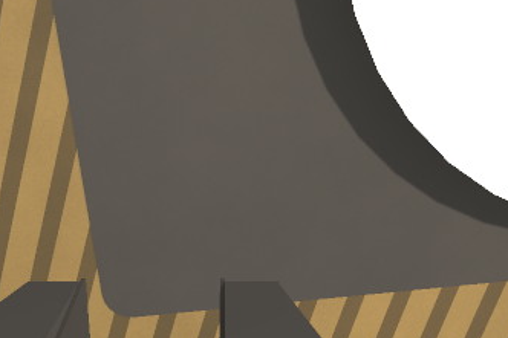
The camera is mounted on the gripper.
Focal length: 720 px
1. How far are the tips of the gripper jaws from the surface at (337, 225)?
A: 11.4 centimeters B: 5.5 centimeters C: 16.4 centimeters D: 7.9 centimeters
A: 11.4 centimeters
